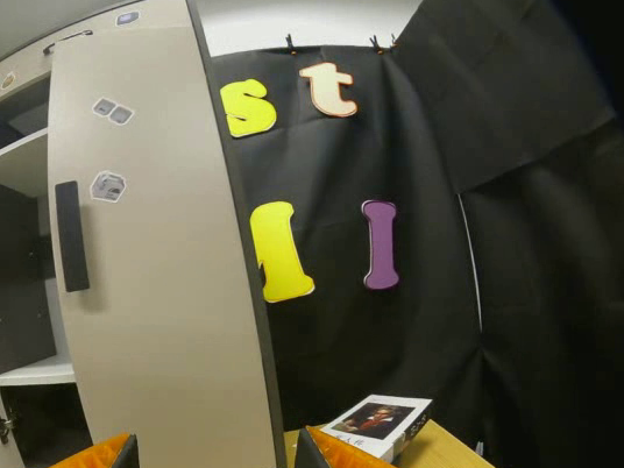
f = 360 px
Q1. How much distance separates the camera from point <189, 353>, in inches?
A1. approx. 14.6in

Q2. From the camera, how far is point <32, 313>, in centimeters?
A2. approx. 53.1cm

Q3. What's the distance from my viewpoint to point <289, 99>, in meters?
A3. approx. 1.120m

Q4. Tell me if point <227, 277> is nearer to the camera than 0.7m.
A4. yes

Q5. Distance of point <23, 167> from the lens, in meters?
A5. approx. 0.485m

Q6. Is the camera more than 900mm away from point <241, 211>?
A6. no

